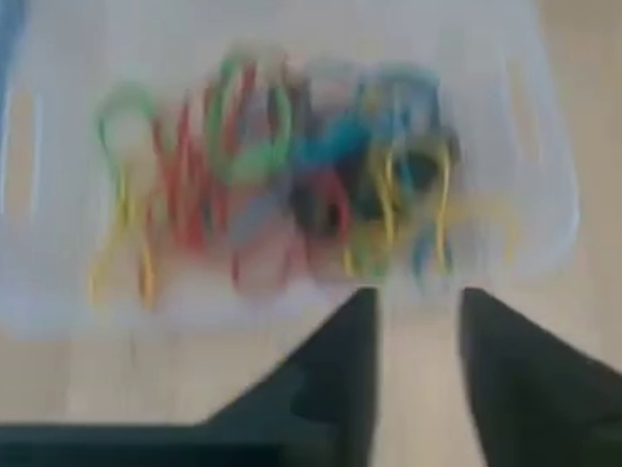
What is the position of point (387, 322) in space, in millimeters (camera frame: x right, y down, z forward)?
(35, 39, 242)

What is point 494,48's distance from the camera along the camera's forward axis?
28.4 centimetres

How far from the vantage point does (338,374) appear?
0.07 metres

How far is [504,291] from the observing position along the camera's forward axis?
9.63 inches

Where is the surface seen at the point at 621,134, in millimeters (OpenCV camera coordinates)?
(158, -50, 267)

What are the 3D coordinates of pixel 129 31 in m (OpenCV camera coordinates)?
(-0.094, -0.106, 0.292)

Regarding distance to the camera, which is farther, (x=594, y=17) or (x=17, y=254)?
(x=594, y=17)

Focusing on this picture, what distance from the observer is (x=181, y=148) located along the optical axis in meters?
0.27

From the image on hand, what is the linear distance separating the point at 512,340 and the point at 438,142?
0.628 ft

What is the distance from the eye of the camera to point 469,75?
0.917 ft

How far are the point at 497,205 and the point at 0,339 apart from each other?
232 mm

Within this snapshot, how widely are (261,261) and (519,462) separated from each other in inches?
7.17

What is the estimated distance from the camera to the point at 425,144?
0.799 feet

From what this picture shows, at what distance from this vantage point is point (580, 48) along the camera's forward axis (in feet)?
0.93

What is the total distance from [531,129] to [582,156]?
28 mm

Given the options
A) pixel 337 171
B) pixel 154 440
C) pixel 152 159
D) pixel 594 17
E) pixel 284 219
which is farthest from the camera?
pixel 594 17

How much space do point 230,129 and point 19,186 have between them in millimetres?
103

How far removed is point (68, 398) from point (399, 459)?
141mm

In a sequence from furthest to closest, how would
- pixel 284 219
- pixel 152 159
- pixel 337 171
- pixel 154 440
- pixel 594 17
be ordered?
pixel 594 17
pixel 152 159
pixel 284 219
pixel 337 171
pixel 154 440

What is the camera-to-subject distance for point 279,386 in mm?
66

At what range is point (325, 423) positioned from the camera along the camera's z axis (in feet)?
0.20

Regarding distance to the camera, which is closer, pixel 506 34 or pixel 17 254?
pixel 17 254

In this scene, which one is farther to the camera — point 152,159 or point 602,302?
point 152,159
